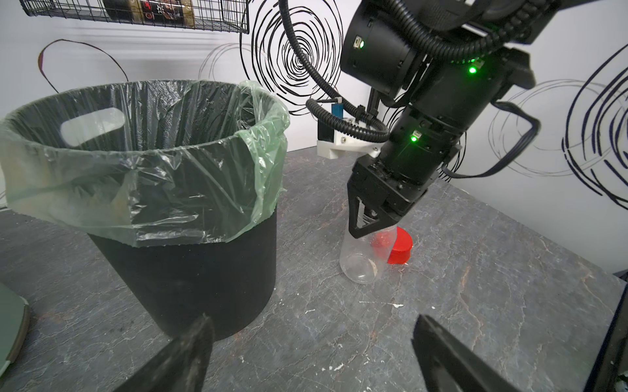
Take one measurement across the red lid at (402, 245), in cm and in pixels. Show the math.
Physical span ≈ 5.9 cm
Edges: (397, 263), (406, 232)
Span in the image = √((406 − 397)² + (263 − 232)²) = 32 px
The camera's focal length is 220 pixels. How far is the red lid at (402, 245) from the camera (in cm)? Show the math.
Distance = focal length × physical span ÷ span in the image = 220 × 5.9 ÷ 32 = 40.6 cm
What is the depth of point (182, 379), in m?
0.072
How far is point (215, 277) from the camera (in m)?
0.215
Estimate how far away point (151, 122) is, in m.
0.247
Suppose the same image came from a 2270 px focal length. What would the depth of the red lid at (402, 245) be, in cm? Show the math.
Distance = focal length × physical span ÷ span in the image = 2270 × 5.9 ÷ 32 = 418.5 cm
